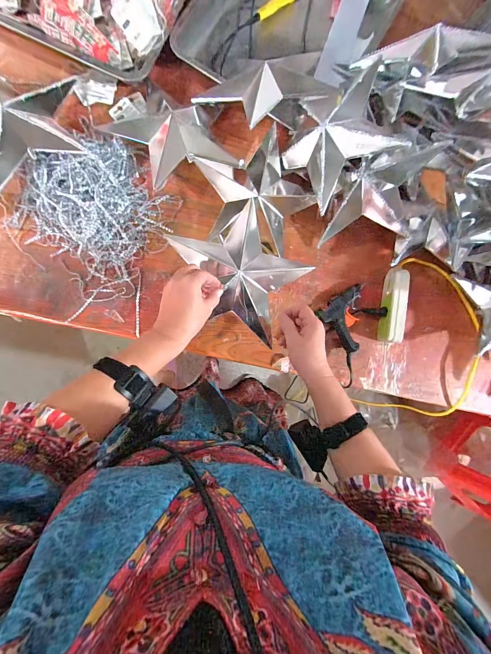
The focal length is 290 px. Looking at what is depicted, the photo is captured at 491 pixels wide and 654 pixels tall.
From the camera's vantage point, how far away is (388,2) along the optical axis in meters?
0.61

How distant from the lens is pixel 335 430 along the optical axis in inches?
15.34

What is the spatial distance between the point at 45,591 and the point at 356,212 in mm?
614

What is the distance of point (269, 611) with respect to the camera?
0.17m

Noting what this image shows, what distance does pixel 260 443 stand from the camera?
0.41 meters

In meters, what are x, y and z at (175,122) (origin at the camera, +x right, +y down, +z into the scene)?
(-0.122, -0.355, 0.497)

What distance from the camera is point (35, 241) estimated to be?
50.8cm

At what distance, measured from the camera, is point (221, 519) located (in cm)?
20.6

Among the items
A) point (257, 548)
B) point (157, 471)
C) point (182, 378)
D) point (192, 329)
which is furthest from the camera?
point (182, 378)

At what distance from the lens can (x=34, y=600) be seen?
0.474 ft

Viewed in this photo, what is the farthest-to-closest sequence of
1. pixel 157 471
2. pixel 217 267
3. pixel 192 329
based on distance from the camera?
pixel 217 267 → pixel 192 329 → pixel 157 471

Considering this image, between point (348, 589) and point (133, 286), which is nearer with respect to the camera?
point (348, 589)

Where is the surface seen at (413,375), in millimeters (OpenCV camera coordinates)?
(354, 101, 604)

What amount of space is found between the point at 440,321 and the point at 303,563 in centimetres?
59.6

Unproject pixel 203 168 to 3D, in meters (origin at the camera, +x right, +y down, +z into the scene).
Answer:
(-0.077, -0.289, 0.520)

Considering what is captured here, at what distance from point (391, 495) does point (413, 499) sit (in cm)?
2.3

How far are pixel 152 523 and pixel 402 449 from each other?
4.106 feet

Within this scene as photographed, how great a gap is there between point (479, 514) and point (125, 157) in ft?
5.99

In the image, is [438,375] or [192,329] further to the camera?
[438,375]

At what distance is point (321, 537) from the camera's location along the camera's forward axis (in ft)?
0.67

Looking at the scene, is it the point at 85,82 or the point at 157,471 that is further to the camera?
the point at 85,82

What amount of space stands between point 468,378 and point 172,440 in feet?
2.00

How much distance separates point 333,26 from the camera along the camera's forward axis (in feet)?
2.03
